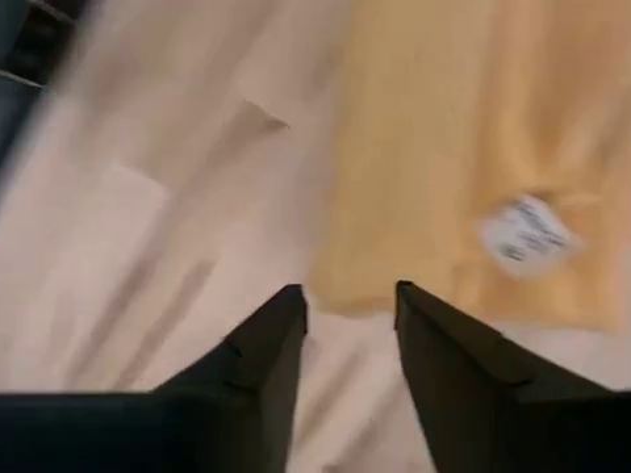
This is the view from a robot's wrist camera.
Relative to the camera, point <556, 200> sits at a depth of 0.245 meters.
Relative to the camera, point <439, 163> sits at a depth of 0.250 meters.
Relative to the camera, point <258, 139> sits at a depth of 0.257 meters.
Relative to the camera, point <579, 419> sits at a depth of 0.045 meters.
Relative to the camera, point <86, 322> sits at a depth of 0.284 meters.
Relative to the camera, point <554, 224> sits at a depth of 0.248 meters.
